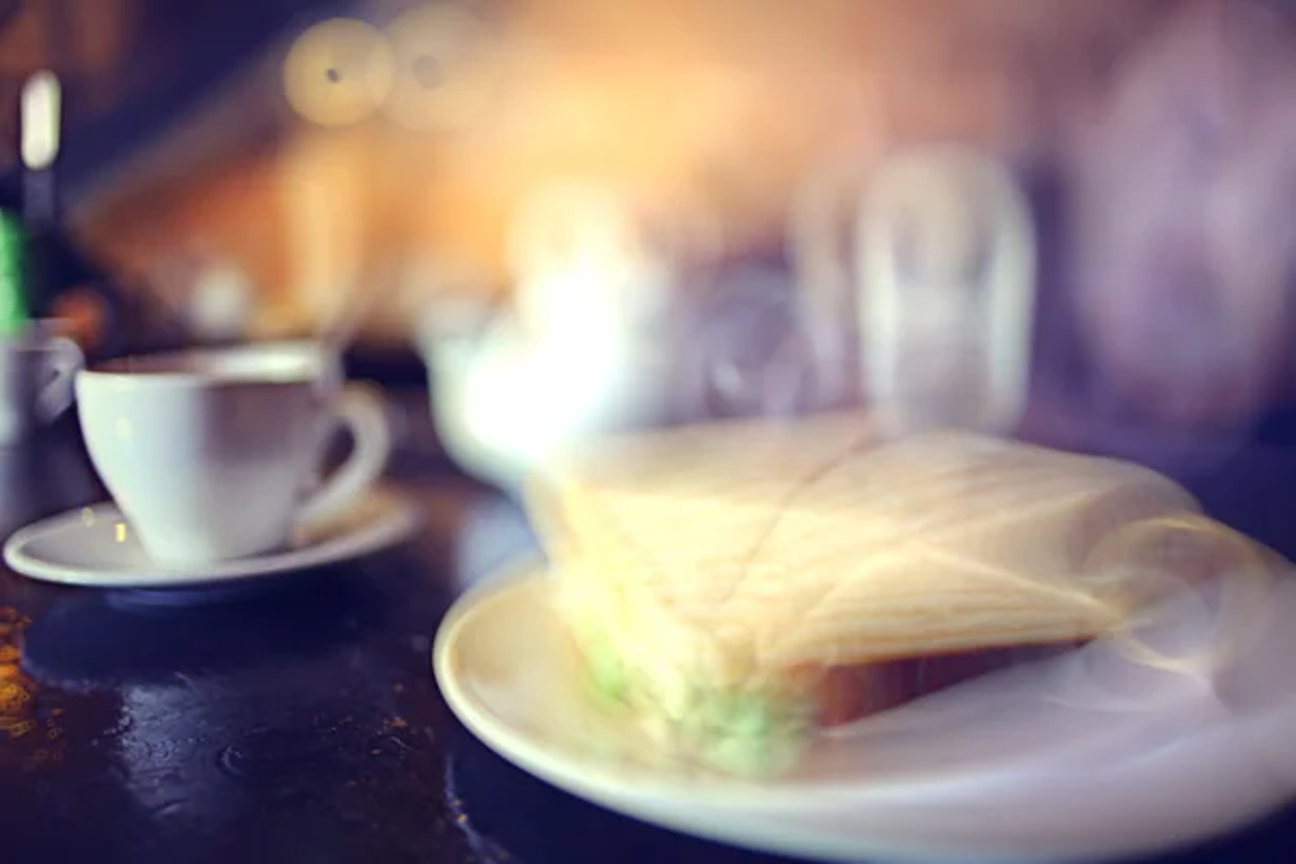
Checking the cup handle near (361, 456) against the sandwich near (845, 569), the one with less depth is the sandwich.
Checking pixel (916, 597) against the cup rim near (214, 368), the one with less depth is pixel (916, 597).
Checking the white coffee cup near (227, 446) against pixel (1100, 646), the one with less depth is pixel (1100, 646).
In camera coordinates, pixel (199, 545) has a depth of 55.2 cm.
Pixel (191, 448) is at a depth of 53.7 cm.
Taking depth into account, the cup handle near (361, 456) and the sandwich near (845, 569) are 21.5 cm apart.
